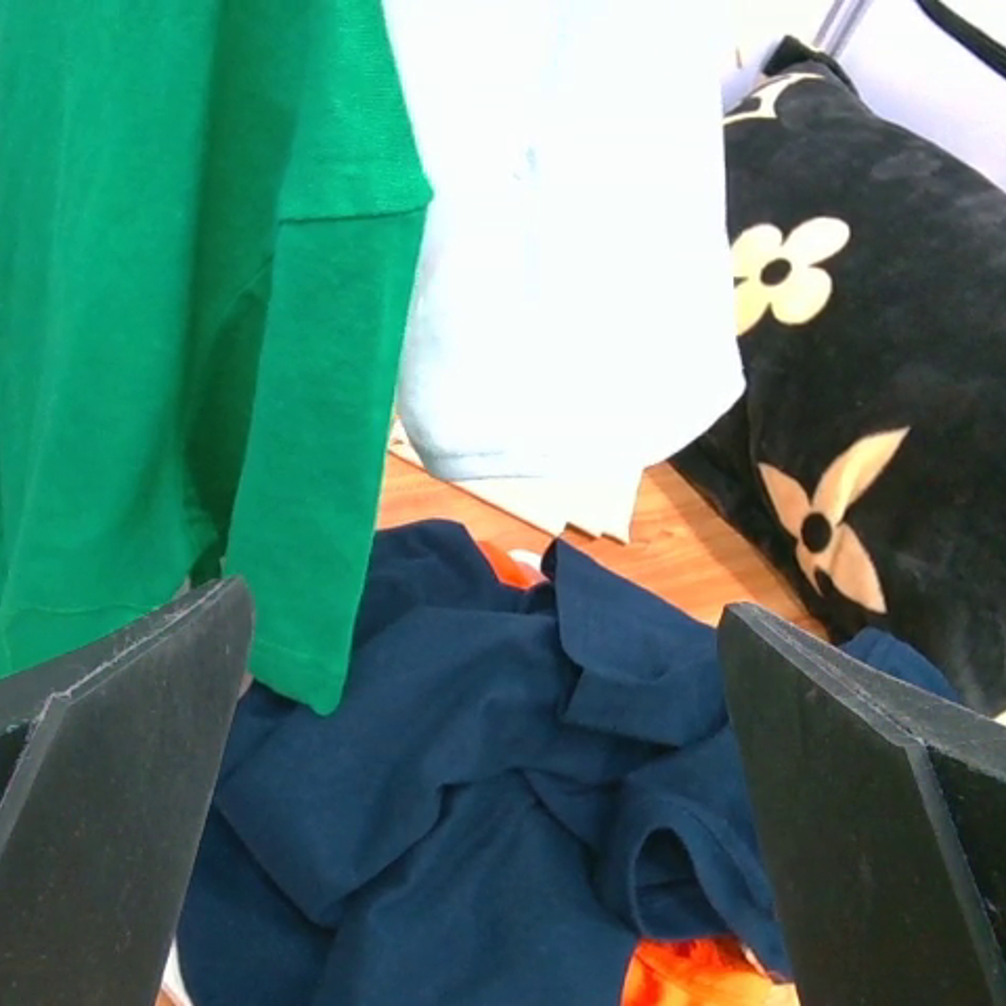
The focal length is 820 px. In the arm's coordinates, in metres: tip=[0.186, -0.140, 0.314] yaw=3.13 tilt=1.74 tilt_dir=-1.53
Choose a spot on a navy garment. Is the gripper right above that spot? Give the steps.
Navy garment: at (495, 776)
Where the gripper would land: (303, 974)
Gap right in the image: about 0.053 m
Gap up in the image: about 0.064 m
Image right, in the arm's axes = (cos(yaw), sin(yaw)) = (cos(3.13), sin(3.13)) = (-1.000, 0.012)
Image up, in the arm's axes = (-sin(yaw), cos(yaw)) = (-0.012, -1.000)
Move = gap right * image right + gap up * image up = 0.053 * (-1.000, 0.012) + 0.064 * (-0.012, -1.000) = (-0.054, -0.063) m
New position = tip + move = (0.186, -0.140) + (-0.054, -0.063) = (0.132, -0.203) m
Length of the move = sqrt((-0.054)^2 + (-0.063)^2) = 0.083 m
Lined up (within 0.02 m)? 0.083 >= 0.02, so no
